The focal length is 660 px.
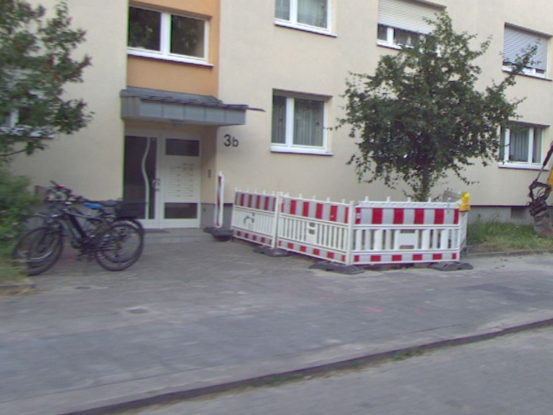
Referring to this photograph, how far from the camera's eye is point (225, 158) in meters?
14.3

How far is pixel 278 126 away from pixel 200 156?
2.07m

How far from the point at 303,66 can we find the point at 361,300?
8.42 m

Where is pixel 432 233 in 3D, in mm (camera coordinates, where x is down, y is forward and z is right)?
(538, 14129, 3395)

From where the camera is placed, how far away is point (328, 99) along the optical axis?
15.9 m

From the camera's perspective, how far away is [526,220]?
58.6ft

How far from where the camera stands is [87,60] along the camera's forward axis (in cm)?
1032

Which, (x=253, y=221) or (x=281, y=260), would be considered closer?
(x=281, y=260)

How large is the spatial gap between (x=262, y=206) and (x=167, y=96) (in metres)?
2.63

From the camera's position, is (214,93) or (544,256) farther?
(214,93)

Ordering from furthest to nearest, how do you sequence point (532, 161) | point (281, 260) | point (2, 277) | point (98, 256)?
point (532, 161) → point (281, 260) → point (98, 256) → point (2, 277)

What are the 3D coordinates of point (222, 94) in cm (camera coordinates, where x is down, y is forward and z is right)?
(-232, 1416, -114)

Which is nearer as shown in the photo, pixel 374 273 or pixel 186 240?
pixel 374 273

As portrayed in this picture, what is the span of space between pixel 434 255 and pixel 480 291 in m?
2.16

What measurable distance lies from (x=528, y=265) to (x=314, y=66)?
6.74 m

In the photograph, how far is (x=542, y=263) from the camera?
12.0 m

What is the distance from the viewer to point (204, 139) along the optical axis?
14.6 meters

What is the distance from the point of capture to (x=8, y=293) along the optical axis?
24.6ft

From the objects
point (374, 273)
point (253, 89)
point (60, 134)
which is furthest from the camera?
point (253, 89)

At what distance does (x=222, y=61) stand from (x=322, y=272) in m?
6.10

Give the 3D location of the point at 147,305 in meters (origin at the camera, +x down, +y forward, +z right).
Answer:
(1.01, 7.21, -1.38)

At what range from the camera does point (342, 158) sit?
629 inches

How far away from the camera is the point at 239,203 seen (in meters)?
13.5
